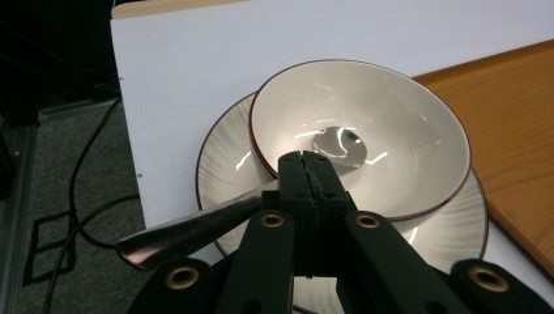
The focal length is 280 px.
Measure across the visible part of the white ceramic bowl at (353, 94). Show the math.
Real size ≈ 11.3 cm
Edges: (258, 92), (466, 175)
Size in pixels = √((466 - 258)² + (175 - 92)²) = 224 px
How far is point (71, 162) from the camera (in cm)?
103.2
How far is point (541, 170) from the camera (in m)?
0.231
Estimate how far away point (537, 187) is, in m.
0.220
